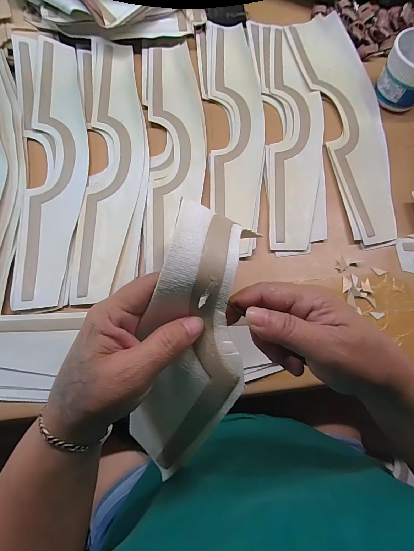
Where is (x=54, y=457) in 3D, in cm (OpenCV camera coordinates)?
(-8.6, 10.3, 16.1)

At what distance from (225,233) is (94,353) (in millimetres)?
109

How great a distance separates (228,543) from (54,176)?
458 millimetres

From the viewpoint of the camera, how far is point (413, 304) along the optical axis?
14.77 inches

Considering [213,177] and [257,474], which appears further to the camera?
[213,177]

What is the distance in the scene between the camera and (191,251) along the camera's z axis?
169 mm

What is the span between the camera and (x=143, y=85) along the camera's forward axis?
46.9 cm

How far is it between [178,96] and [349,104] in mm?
280

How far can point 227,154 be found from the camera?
1.427ft

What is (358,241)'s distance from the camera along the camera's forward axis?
0.399 metres

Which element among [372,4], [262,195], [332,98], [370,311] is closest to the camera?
[370,311]

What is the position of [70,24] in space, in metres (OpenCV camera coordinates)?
(-0.222, -0.407, 0.459)

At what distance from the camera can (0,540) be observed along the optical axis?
0.525ft

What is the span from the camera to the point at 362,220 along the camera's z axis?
1.318ft

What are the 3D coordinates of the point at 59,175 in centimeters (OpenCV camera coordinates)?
(-21.8, -14.8, 41.8)

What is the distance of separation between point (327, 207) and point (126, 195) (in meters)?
0.292

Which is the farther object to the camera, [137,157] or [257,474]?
[137,157]

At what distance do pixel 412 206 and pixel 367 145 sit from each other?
11.8 cm

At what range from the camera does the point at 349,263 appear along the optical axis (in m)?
0.390

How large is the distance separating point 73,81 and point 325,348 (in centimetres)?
55.2

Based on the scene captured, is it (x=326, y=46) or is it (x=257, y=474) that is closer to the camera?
(x=257, y=474)

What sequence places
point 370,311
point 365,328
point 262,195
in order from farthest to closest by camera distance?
point 262,195, point 370,311, point 365,328

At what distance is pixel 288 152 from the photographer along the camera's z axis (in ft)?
1.444
